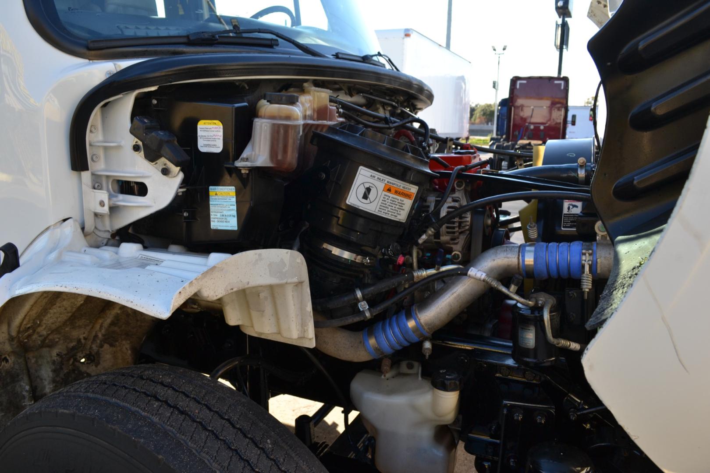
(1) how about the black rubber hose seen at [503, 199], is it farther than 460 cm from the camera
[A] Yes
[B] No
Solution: B
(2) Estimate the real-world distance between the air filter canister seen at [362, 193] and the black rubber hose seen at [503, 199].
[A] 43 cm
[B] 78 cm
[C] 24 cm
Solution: A
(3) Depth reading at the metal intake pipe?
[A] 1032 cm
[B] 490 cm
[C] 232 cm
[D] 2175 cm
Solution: C
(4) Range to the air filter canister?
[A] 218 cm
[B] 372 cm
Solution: A
